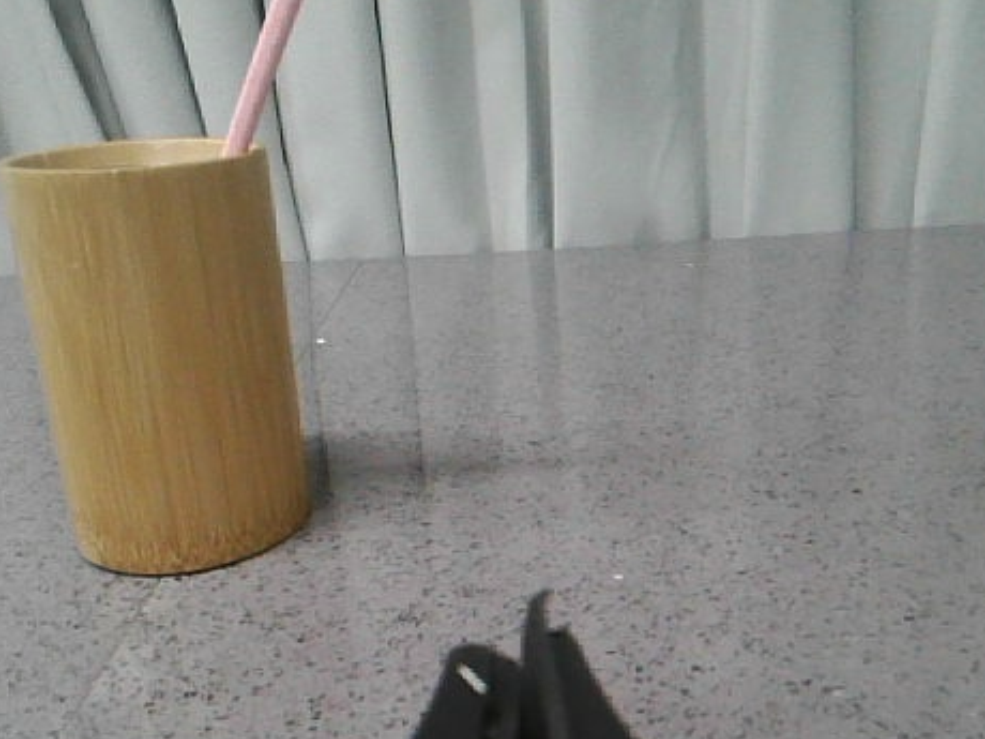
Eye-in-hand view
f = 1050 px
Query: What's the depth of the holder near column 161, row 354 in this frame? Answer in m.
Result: ~0.319 m.
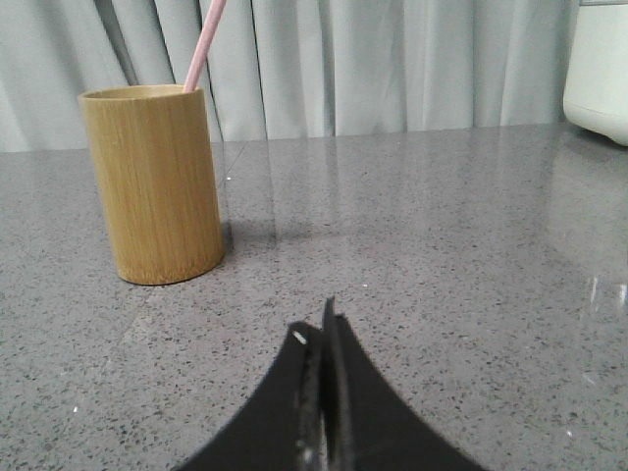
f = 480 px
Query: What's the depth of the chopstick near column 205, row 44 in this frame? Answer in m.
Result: ~0.312 m.
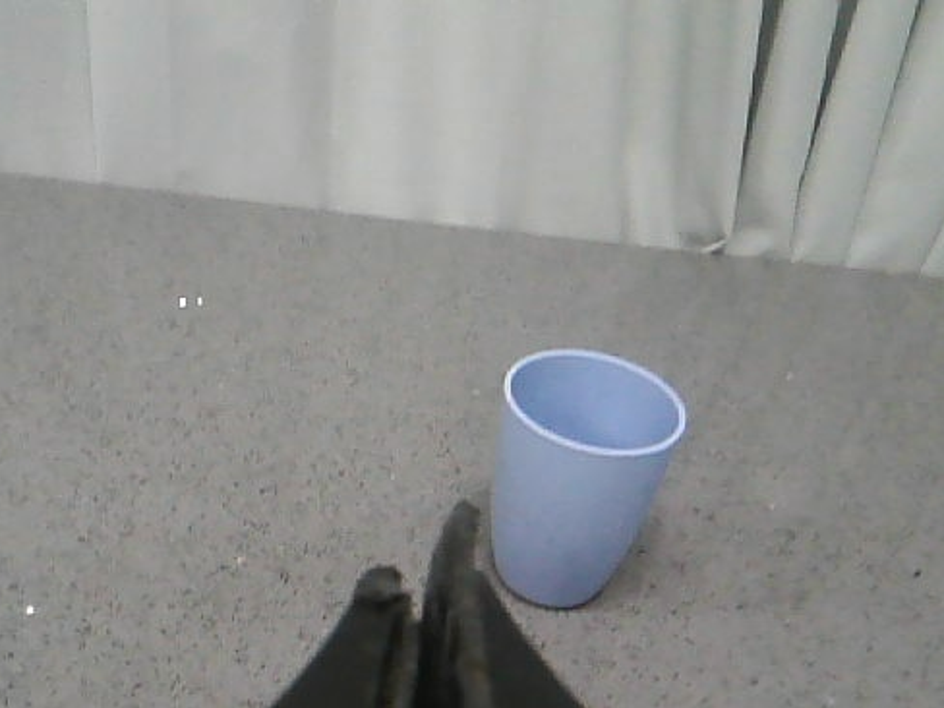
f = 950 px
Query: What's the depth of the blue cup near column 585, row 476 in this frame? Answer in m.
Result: ~0.382 m.
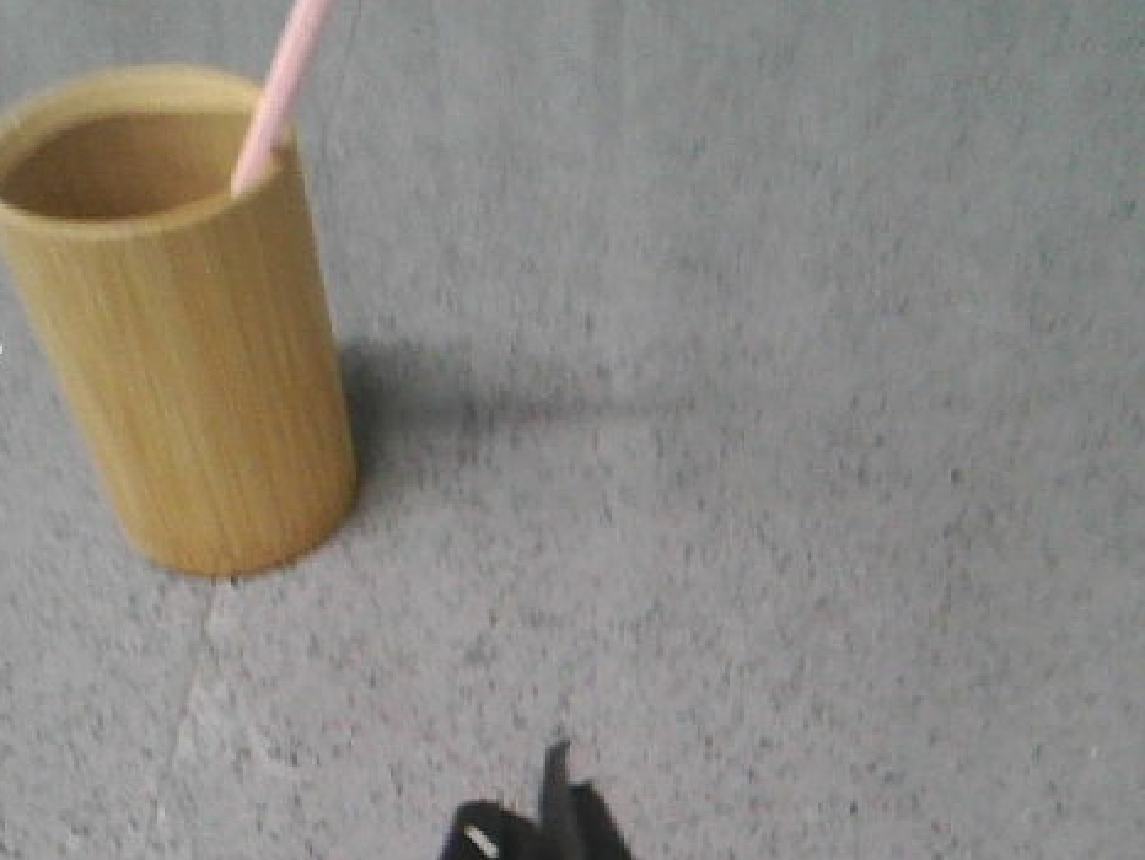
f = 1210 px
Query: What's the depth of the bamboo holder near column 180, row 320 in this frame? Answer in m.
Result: ~0.305 m.
